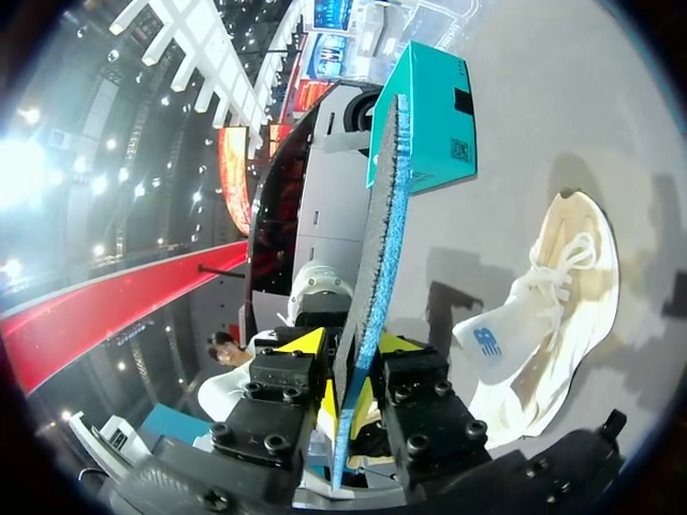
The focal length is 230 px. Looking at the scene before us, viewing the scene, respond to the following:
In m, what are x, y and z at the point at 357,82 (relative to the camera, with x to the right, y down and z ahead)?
(0.170, -2.285, 2.526)

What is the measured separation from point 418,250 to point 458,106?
391 millimetres

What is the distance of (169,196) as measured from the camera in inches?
165.26

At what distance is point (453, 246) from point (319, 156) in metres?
2.45

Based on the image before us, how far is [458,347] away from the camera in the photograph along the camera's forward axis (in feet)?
1.19

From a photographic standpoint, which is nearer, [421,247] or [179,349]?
[421,247]

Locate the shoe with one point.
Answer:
(547,311)

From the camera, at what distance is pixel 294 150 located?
99.70 inches

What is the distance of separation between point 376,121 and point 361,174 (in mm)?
2034

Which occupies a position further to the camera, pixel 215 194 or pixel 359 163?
pixel 215 194

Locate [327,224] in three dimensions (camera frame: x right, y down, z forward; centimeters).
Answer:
(-20.8, -27.3, 265.8)

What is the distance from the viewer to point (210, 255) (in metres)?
5.50

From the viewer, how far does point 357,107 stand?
253.6 cm

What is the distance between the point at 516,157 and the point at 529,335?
26.9 cm

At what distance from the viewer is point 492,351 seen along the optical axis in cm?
12.4

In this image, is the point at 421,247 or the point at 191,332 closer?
the point at 421,247

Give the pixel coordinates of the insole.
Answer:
(381, 215)

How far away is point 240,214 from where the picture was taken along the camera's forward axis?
5271 mm

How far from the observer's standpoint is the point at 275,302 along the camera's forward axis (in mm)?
2654
